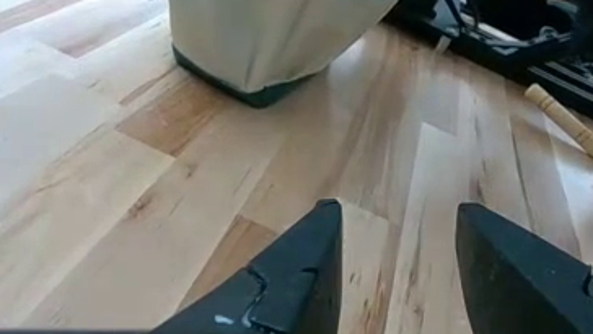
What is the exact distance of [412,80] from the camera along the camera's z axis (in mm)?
492

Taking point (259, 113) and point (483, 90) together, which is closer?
point (259, 113)

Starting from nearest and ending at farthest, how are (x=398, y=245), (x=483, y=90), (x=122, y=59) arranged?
(x=398, y=245) → (x=122, y=59) → (x=483, y=90)

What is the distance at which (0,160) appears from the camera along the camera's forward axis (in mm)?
253

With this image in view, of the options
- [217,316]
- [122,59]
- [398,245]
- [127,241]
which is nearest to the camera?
[217,316]

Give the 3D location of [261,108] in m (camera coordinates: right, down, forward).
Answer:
(-0.023, -0.040, 0.363)

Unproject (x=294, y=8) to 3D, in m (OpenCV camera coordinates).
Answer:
(-0.001, -0.094, 0.312)

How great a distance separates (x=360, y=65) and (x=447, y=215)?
0.623ft

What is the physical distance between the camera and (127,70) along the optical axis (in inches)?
13.59

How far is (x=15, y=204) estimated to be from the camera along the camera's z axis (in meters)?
0.236

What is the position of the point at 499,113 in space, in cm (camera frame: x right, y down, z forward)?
(20.1, -5.3, 50.4)

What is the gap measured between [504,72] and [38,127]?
1.633 ft

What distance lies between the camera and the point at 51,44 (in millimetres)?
339

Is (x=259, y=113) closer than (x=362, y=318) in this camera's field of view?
No

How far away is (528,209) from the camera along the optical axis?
0.381m

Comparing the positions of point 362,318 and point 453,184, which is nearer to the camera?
point 362,318

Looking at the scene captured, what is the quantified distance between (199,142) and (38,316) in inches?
5.33

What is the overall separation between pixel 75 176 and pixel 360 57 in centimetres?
30.2

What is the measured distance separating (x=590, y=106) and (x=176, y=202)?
51.9 cm

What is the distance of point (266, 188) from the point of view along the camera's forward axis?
11.83 inches

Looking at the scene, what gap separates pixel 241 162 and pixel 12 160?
0.113 metres

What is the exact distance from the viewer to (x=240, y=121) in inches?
13.54

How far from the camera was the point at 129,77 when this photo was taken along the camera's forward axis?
339mm
